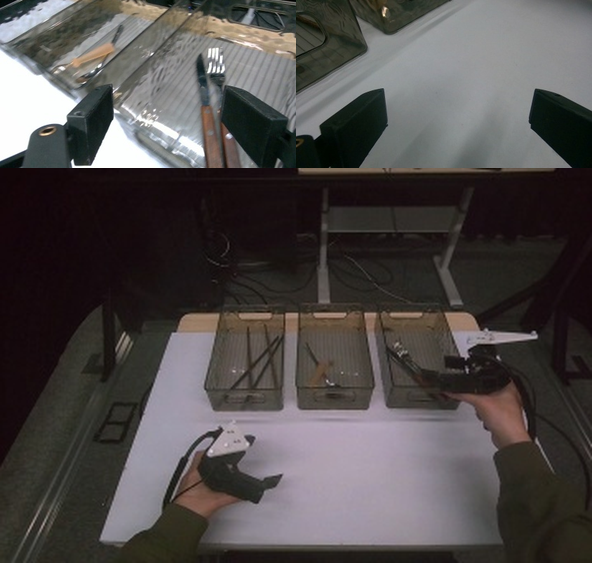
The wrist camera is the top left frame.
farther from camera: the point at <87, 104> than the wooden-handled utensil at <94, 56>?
no
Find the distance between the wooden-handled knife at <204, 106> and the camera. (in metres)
0.221 m
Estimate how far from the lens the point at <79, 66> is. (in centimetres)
31.6 cm
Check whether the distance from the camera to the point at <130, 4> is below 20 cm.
no
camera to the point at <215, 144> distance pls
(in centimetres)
18.4 cm
